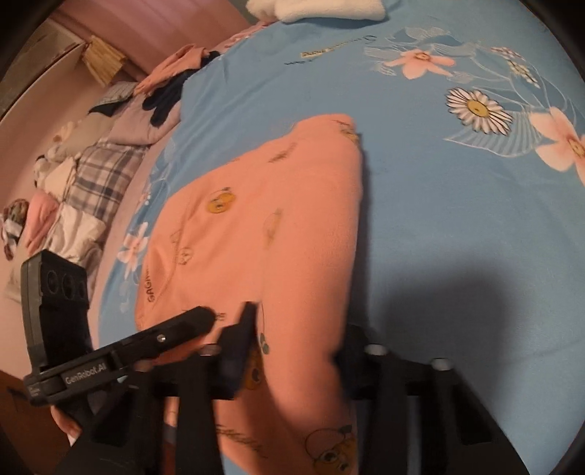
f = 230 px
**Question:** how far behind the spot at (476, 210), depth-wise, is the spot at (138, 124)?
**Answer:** 58.8 centimetres

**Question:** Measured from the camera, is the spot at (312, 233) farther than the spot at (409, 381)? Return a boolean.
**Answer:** true

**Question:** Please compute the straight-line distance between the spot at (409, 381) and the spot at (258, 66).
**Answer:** 57.3 centimetres

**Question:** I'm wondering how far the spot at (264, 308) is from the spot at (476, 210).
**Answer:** 12.3 centimetres

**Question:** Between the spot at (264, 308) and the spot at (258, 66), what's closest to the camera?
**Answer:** the spot at (264, 308)

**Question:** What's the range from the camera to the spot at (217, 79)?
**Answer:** 43.4 centimetres

